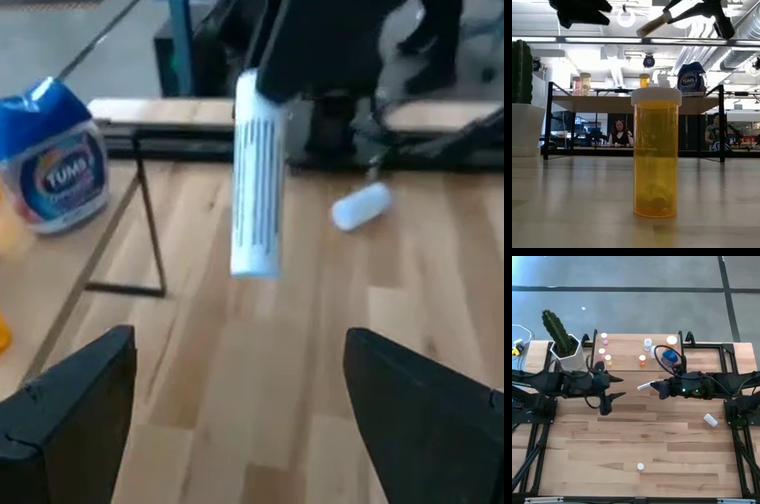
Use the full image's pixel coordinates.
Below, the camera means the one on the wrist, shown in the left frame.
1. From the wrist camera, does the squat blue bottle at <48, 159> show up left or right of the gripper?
For alignment with the squat blue bottle at <48, 159>, the direction of travel is left.
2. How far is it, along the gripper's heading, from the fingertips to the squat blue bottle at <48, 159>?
Looking down the gripper's axis, the fingertips are behind the squat blue bottle at <48, 159> by 0.207 m.
